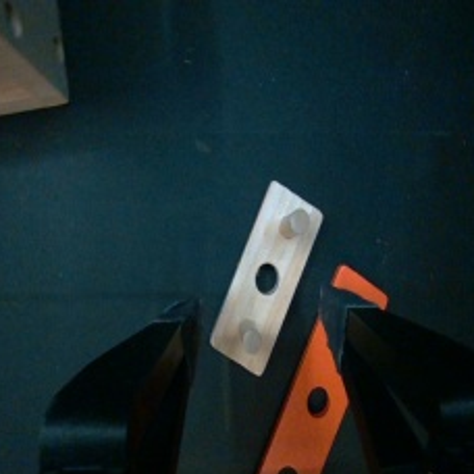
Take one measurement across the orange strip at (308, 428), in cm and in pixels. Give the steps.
True span ~ 3.3 cm
Opposite edges: (279, 417), (333, 438)
Span in the image = sqrt((333 - 279)**2 + (438 - 417)**2) = 58 px
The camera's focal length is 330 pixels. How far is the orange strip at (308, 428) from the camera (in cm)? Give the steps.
Depth = focal length * true span / span in the image = 330 * 3.3 / 58 = 18.8 cm
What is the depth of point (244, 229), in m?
0.18
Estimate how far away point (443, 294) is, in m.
0.19
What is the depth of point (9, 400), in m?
0.18
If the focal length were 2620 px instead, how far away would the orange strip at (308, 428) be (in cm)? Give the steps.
Depth = focal length * true span / span in the image = 2620 * 3.3 / 58 = 149.1 cm
